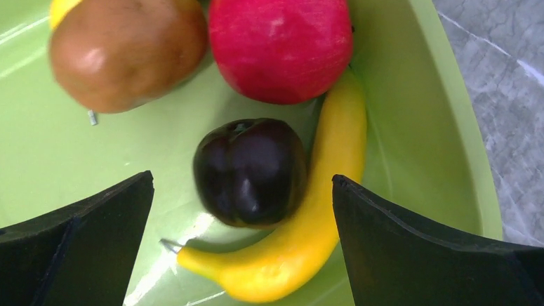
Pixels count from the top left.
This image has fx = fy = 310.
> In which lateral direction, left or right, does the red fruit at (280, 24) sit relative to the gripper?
right
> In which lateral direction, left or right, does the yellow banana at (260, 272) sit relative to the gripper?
right
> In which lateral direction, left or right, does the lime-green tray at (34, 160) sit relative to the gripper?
left
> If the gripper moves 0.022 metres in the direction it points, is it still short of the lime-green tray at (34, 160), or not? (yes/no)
yes
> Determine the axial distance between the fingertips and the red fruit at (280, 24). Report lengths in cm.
4.0 centimetres
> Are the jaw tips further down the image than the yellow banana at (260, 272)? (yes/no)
no
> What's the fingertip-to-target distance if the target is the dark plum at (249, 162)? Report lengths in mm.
10 millimetres
